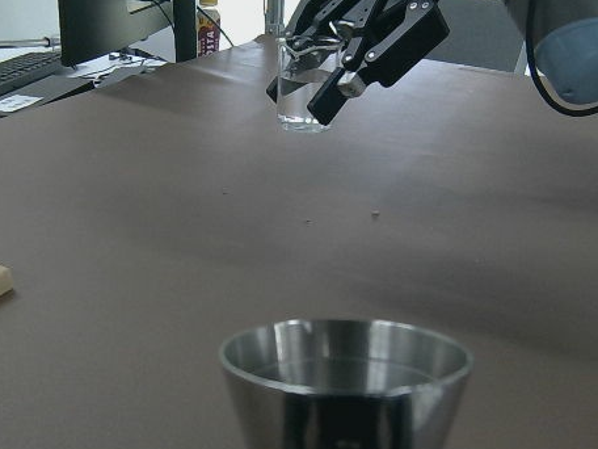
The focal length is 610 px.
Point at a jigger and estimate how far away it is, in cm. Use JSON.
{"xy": [345, 405], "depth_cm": 9.9}
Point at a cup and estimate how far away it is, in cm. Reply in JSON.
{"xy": [307, 59], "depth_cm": 43.6}
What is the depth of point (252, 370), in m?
0.124
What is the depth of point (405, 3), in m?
0.427
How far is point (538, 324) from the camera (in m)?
0.437
